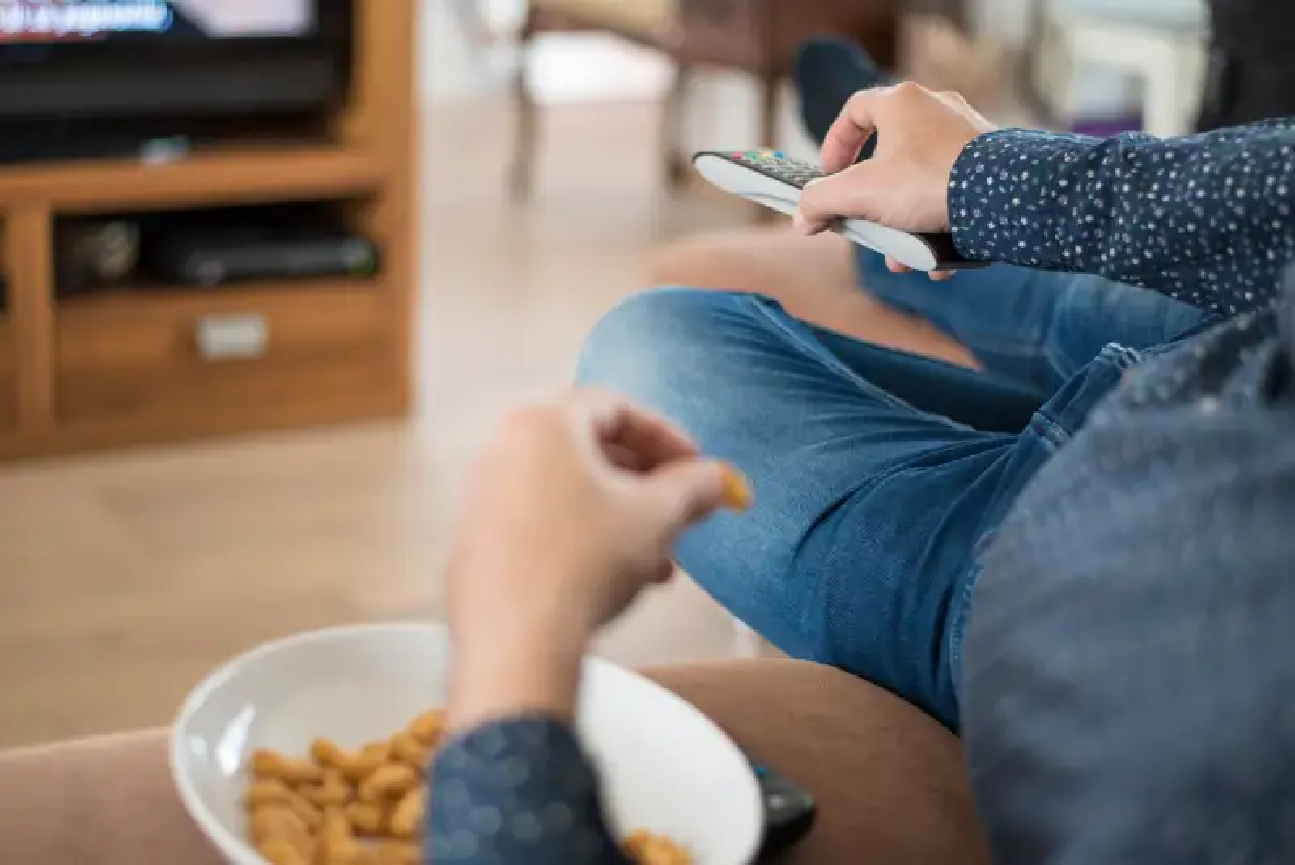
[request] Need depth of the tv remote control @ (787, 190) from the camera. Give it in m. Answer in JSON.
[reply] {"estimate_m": 1.76}
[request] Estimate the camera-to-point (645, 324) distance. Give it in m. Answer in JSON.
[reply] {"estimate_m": 1.93}
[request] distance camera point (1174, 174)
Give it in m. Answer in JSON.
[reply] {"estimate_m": 1.47}
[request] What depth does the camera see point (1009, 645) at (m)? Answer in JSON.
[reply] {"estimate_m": 1.32}
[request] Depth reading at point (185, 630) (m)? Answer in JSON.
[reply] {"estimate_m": 2.54}
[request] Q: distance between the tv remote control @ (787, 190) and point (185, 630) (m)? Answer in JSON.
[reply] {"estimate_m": 0.99}
